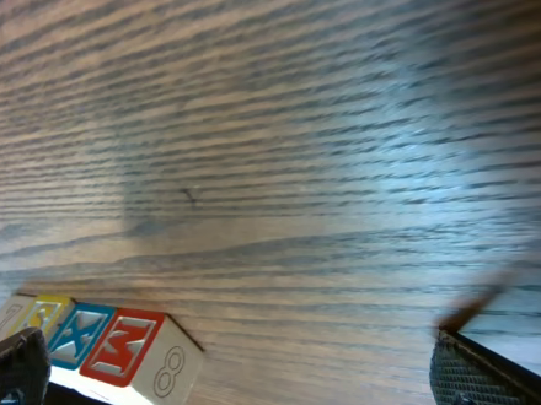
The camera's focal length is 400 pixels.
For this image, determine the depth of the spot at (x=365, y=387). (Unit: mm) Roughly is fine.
136mm
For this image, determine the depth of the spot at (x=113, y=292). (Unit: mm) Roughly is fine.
155mm
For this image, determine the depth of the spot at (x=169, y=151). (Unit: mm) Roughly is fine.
84mm
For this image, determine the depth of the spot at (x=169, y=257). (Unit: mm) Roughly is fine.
117mm
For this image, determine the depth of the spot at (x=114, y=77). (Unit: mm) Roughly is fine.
74mm
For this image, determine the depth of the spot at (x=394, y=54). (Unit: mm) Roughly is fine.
55mm
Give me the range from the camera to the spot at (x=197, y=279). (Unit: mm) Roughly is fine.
121mm
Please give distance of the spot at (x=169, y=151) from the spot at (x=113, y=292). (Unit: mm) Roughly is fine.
95mm
